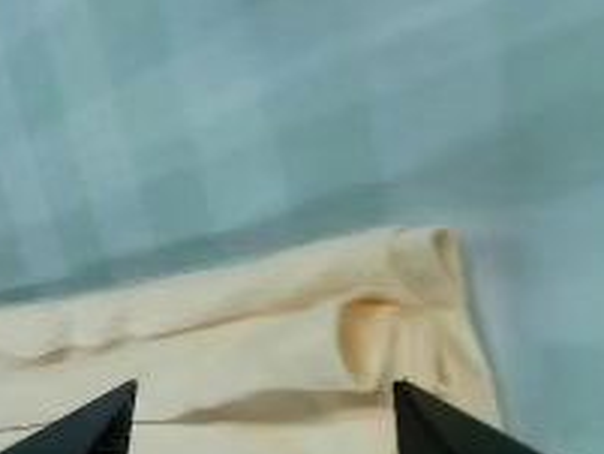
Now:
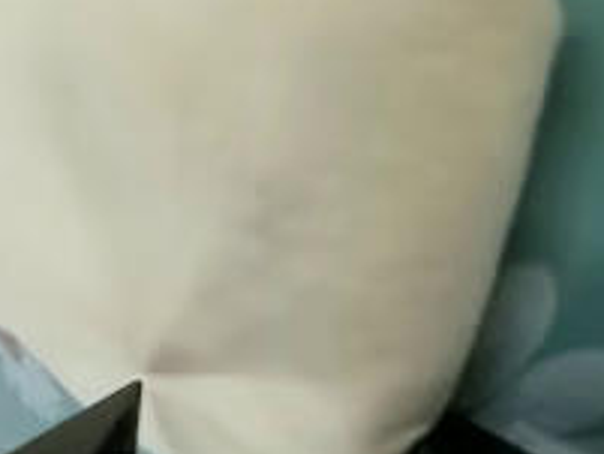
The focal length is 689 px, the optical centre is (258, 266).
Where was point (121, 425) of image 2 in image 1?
on the gripper
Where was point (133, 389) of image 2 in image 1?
on the gripper
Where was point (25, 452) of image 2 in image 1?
on the gripper
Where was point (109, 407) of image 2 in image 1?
on the gripper
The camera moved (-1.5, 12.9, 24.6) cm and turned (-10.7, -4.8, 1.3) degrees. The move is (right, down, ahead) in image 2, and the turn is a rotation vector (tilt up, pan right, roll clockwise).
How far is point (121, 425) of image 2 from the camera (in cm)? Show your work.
In image 1: it moves with the camera, so can't triangulate
Estimated depth ≈ 17.0 cm
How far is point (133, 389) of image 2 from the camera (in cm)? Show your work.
In image 1: it moves with the camera, so can't triangulate
Estimated depth ≈ 18.8 cm
